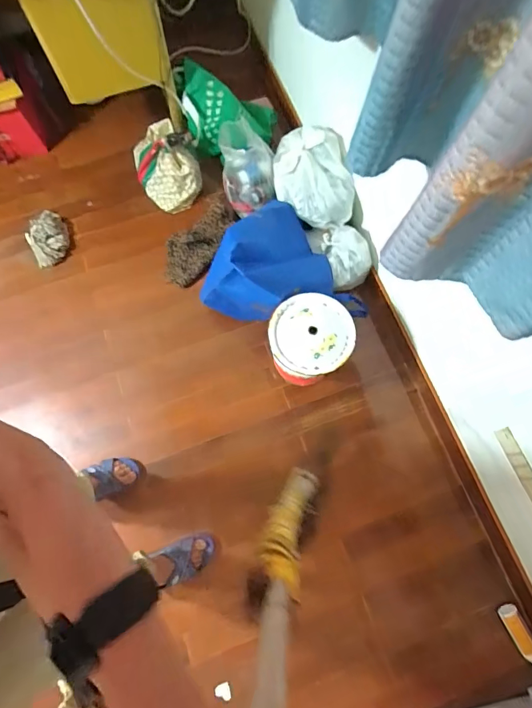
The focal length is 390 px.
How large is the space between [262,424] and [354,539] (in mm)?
408

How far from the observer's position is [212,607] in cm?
97.8

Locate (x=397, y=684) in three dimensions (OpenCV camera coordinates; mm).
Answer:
(328, 829, 975)

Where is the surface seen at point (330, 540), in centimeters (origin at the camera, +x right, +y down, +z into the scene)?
(17.9, 51.8, 107.8)

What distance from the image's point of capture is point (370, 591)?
1.045 meters

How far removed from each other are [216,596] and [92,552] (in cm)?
89.3

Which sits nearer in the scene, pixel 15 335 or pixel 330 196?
pixel 330 196

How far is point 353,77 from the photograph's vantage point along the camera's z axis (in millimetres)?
1084

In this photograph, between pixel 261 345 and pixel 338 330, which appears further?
pixel 261 345

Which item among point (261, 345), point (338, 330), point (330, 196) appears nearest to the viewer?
point (338, 330)

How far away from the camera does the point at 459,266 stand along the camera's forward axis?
574mm

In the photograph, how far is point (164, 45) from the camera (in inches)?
44.99

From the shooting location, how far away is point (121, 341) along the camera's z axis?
46.30 inches

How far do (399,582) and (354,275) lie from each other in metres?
0.838

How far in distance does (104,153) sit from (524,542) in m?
1.680

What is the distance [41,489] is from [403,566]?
42.69 inches

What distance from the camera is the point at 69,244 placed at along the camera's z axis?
118.4 centimetres

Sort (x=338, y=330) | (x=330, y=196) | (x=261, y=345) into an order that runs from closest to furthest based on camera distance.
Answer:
(x=338, y=330), (x=330, y=196), (x=261, y=345)

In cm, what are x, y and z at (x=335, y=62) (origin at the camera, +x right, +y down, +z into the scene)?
(18.2, -76.6, 102.4)

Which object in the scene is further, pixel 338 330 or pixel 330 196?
pixel 330 196

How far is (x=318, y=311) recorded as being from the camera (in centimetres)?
93.1

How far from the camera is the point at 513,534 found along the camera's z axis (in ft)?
3.208

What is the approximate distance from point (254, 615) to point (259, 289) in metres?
0.667
